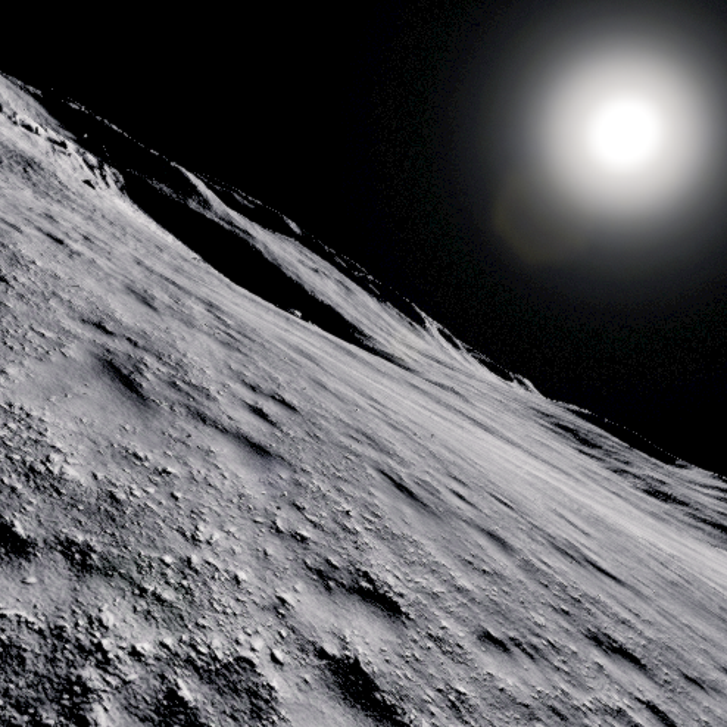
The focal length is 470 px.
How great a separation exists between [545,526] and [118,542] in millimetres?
9274

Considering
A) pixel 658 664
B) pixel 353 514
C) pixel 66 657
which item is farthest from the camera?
pixel 658 664

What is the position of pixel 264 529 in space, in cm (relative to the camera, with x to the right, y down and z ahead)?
(-86, 145, 394)

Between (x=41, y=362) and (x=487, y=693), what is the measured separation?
4879 mm

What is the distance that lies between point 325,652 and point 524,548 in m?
5.61

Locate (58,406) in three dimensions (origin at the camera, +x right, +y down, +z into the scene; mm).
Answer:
(-2592, 383, 3884)

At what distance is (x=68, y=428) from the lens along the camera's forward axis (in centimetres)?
368

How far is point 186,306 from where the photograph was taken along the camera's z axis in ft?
34.0

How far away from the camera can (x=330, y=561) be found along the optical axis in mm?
4038

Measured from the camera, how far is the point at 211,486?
409 centimetres

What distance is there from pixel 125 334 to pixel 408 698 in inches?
216

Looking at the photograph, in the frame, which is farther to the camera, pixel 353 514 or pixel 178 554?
pixel 353 514

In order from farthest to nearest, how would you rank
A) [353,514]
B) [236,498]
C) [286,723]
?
[353,514]
[236,498]
[286,723]

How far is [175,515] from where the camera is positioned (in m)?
3.43

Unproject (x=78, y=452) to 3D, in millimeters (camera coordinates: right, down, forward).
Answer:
(-2180, 693, 3480)

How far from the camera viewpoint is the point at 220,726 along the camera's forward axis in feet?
7.01

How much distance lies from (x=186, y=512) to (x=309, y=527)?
1.28m

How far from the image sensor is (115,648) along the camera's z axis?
221cm

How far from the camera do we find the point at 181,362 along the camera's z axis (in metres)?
6.56

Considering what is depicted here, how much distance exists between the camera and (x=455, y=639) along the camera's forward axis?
3988mm

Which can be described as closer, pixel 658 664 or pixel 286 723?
pixel 286 723

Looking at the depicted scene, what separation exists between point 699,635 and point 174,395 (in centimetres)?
1033

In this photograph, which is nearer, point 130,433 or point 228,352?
point 130,433
